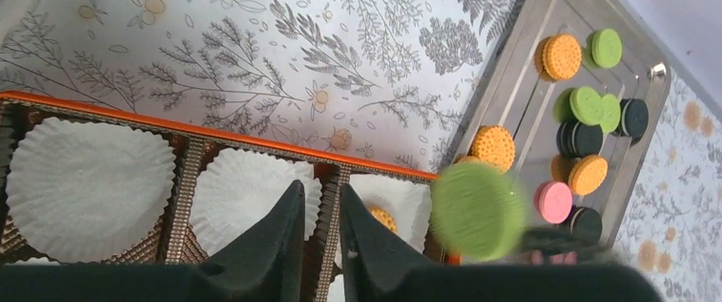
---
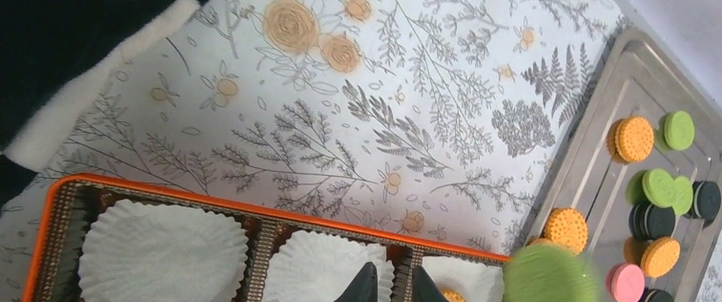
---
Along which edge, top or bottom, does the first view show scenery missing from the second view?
bottom

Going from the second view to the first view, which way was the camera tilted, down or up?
down

